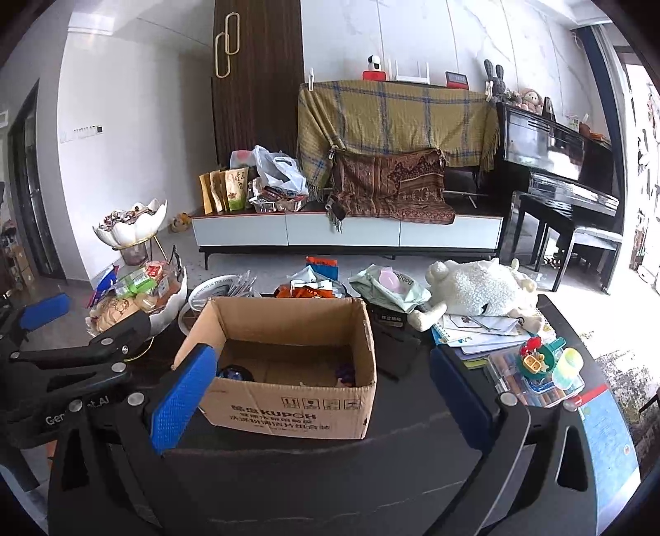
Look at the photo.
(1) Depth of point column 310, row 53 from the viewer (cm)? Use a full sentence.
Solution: Relative to the camera, point column 310, row 53 sits at a depth of 124.1 cm.
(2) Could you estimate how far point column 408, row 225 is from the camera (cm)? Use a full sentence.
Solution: The camera sees point column 408, row 225 at a depth of 134.2 cm.
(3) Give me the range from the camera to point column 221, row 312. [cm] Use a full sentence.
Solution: Point column 221, row 312 has a depth from the camera of 37.1 cm.
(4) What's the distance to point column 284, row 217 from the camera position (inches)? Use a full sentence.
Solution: Relative to the camera, point column 284, row 217 sits at a depth of 55.6 in.
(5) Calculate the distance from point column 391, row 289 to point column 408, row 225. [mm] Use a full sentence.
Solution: In the real scene, point column 391, row 289 and point column 408, row 225 are separated by 978 mm, point to point.
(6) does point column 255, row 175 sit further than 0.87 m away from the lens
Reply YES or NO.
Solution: YES
